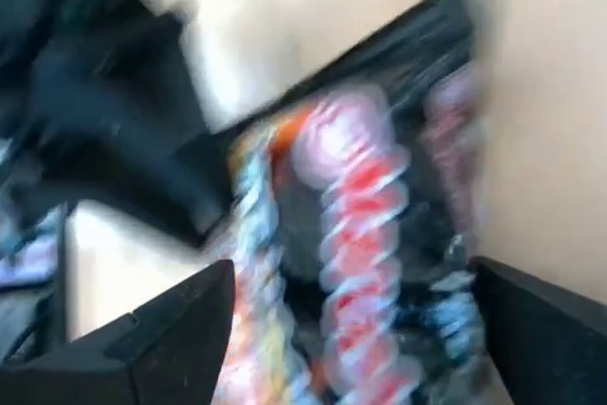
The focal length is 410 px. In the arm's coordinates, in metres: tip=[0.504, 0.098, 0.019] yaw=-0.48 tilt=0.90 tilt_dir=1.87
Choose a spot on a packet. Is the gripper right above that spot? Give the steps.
Packet: pixel (344, 235)
Where the gripper would land: (356, 279)
Offset right in the picture ≈ 0.003 m
Offset up in the picture ≈ 0.011 m
Picture right, in the arm's axes = (cos(yaw), sin(yaw)) = (cos(-0.48), sin(-0.48)) = (0.887, -0.462)
Picture up, in the arm's axes = (-sin(yaw), cos(yaw)) = (0.462, 0.887)
Move = offset right × picture right + offset up × picture up = 0.003 × (0.887, -0.462) + 0.011 × (0.462, 0.887) = (0.008, 0.008) m
Goal = tip + move = (0.504, 0.098) + (0.008, 0.008) = (0.512, 0.106) m
Length of the move = √(0.008² + 0.008²) = 0.011 m
Lined up (within 0.02 m)? 0.011 < 0.02, so yes
